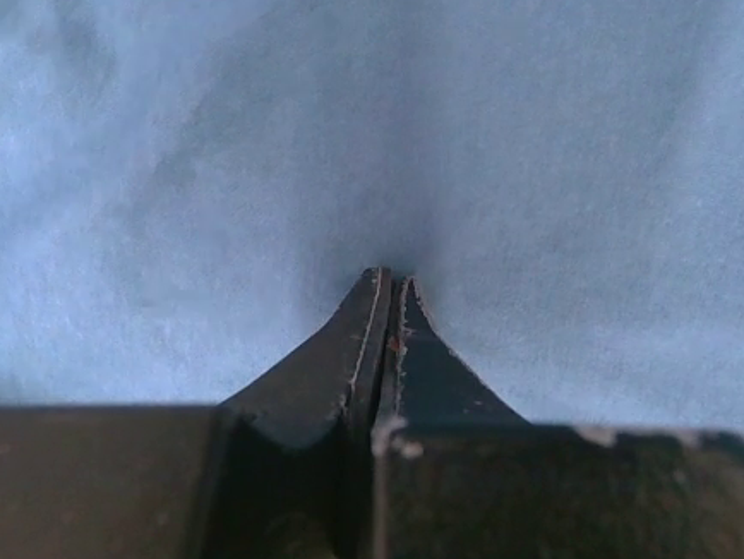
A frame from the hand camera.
I need the approach-axis distance from the fingertips to the garment seen at x=607, y=66.
Roughly 0.7 in.

teleop check: sideways distance from claw to the garment seen at x=607, y=66?
Right: 1.6 in.

